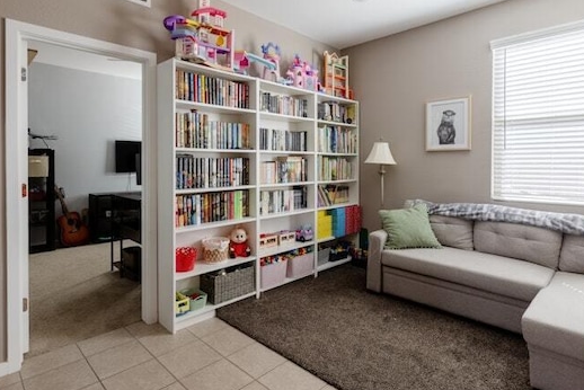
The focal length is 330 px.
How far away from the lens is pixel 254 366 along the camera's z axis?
81.2 inches

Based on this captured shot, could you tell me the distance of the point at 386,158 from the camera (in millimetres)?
3536

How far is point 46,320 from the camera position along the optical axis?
8.64ft

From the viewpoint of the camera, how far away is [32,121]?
474 centimetres

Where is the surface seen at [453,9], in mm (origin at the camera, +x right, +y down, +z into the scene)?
(1530, -1756, 3075)

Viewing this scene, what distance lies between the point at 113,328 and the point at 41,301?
0.98 meters

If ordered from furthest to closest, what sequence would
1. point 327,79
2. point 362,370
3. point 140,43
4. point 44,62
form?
1. point 44,62
2. point 327,79
3. point 140,43
4. point 362,370

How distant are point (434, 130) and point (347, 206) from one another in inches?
49.7

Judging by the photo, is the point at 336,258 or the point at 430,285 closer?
the point at 430,285

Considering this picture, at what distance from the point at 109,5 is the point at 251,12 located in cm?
131

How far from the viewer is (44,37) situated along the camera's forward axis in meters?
2.04

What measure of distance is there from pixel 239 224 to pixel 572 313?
2.38 meters

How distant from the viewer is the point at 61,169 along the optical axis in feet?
16.5

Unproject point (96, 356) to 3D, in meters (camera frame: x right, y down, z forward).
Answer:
(-1.25, 1.03, 2.17)

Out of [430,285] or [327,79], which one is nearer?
[430,285]

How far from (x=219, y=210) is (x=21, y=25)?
5.73 feet

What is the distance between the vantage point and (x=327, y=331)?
2433 millimetres

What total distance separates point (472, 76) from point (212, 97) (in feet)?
8.02

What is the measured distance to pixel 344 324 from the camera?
8.36 feet

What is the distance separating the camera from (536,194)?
2905mm

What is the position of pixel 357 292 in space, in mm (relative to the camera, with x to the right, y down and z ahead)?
(616, 907, 3148)

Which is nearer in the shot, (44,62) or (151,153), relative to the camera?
(151,153)

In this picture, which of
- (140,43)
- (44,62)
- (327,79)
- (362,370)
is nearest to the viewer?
(362,370)
